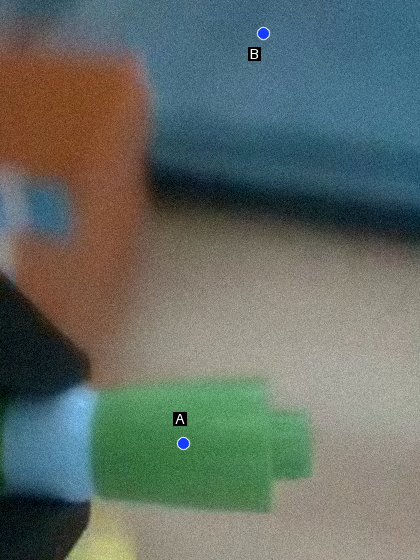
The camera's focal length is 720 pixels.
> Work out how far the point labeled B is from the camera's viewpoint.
2.126 m.
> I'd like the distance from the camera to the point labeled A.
0.086 m.
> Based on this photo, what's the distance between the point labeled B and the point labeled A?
2.160 m.
